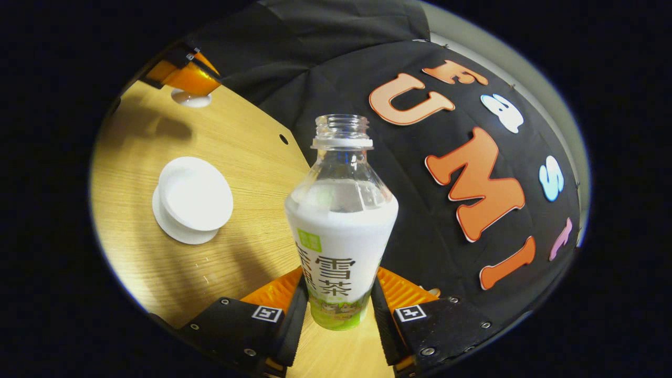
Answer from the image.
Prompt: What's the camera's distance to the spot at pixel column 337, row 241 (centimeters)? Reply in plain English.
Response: Seen from the camera, the spot at pixel column 337, row 241 lies at a depth of 6.6 centimeters.

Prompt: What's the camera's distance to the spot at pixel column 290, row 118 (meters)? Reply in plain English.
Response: The spot at pixel column 290, row 118 is at a depth of 0.649 meters.

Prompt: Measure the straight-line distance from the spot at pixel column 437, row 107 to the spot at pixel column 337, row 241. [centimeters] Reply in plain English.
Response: Straight-line distance, the spot at pixel column 437, row 107 to the spot at pixel column 337, row 241: 66.8 centimeters.

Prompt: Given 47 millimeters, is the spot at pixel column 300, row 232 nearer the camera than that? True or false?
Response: False

